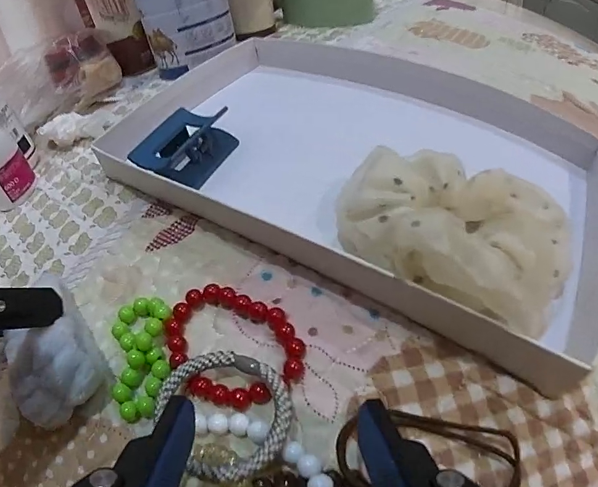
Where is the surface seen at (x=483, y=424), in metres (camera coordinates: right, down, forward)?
(0.082, 0.074, 0.136)

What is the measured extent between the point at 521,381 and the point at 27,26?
593mm

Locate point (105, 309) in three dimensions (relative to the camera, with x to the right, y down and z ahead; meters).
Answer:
(-0.110, 0.035, 0.193)

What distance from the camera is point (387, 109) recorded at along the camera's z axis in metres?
0.293

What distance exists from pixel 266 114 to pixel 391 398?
240 mm

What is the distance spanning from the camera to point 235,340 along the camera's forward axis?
17.4 cm

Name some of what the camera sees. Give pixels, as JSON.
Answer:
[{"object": "brown elastic cord", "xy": [448, 432]}, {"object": "round red bead bracelet", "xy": [240, 343]}, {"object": "shallow white cardboard tray", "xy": [597, 281]}, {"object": "woven silver-grey bangle", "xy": [226, 416]}]

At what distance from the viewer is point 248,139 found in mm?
278

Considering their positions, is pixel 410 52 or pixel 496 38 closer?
pixel 410 52

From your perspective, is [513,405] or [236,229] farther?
[236,229]

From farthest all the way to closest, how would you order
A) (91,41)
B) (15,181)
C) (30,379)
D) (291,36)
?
(291,36)
(91,41)
(15,181)
(30,379)

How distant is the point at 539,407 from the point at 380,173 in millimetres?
139

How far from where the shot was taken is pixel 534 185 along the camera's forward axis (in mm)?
186

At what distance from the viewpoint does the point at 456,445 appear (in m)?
0.132

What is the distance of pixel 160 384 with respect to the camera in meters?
0.155

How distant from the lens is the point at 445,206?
17.9cm

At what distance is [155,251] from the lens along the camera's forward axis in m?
0.217

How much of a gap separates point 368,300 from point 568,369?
0.331 feet
